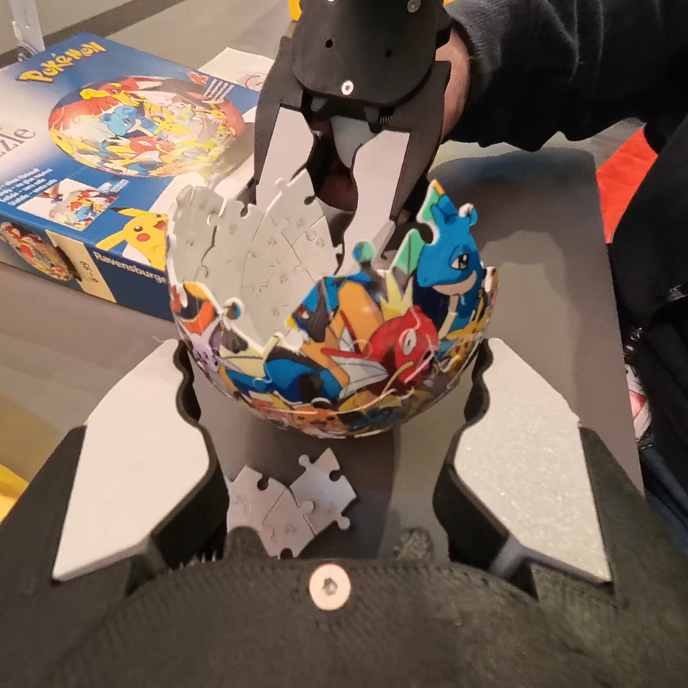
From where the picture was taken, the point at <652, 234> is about 10.0 inches away.
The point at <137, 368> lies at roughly 3.9 inches from the camera.
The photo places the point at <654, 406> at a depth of 9.1 inches.
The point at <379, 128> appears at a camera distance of 6.9 inches.
